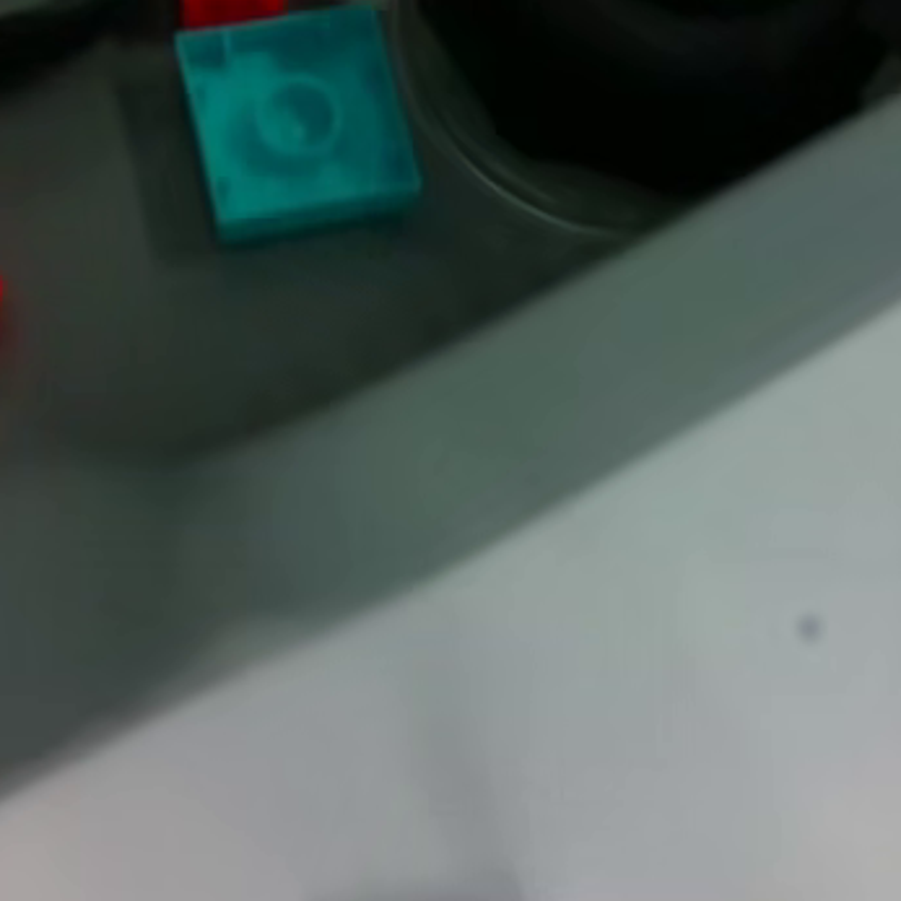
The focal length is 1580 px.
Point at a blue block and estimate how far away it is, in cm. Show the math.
Pixel: (299, 123)
Endpoints: (279, 20), (323, 223)
Apparent size = sqrt((323 - 279)^2 + (223 - 20)^2) = 208 px
True size ≈ 3.2 cm
Depth = focal length * true size / apparent size = 1580 * 3.2 / 208 = 24.3 cm
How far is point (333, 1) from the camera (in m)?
0.252
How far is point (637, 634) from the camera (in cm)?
24.4
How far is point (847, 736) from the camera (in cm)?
24.5
